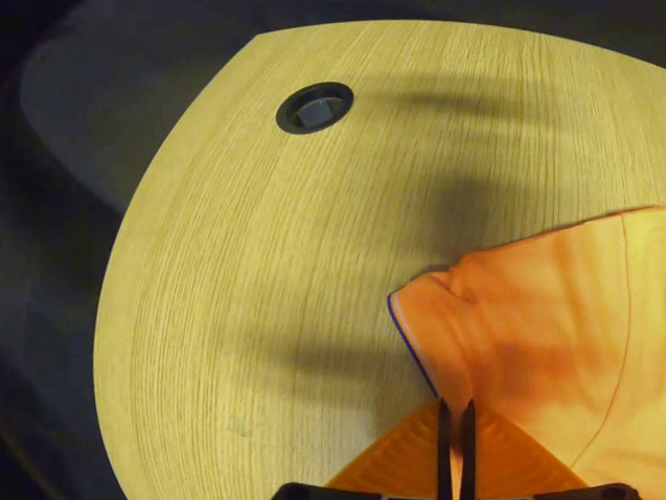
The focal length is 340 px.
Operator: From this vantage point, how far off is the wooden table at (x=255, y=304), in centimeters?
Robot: Maybe 18.1 cm.
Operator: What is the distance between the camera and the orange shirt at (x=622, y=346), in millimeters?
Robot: The camera is 109 mm from the orange shirt at (x=622, y=346).
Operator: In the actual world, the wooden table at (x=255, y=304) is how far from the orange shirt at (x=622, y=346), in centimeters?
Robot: Somewhere around 19.4 cm.
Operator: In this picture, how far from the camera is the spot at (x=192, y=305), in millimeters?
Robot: 200 mm from the camera.
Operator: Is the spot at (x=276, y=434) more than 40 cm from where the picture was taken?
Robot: Nope.
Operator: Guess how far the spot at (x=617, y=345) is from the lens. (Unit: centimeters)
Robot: Approximately 11.0 cm.
